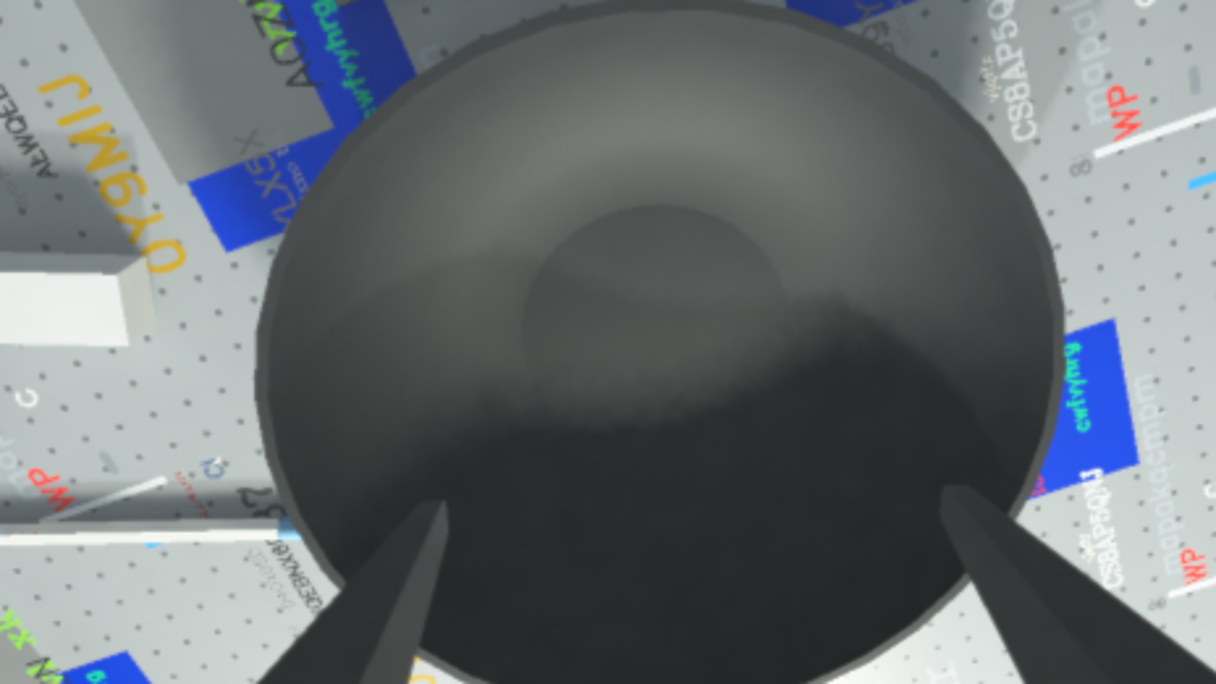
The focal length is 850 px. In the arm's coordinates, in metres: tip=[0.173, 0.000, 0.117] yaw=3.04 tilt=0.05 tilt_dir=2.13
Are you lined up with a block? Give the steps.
Block: pixel (61, 300)
Where the gripper would land: (653, 277)
Error right in the picture ≈ -0.155 m
Error up in the picture ≈ 0.003 m
Picture right, in the arm's axes = (cos(yaw), sin(yaw)) = (cos(3.04), sin(3.04)) = (-0.995, 0.101)
Picture up, in the arm's axes = (-sin(yaw), cos(yaw)) = (-0.101, -0.995)
Move = error right * picture right + error up * picture up = -0.155 * (-0.995, 0.101) + 0.003 * (-0.101, -0.995) = (0.154, -0.019) m
New position = tip + move = (0.173, 0.000) + (0.154, -0.019) = (0.327, -0.019) m
Length of the move = sqrt(0.154^2 + (-0.019)^2) = 0.155 m
Lined up (within 0.02 m)? 0.155 >= 0.02, so no
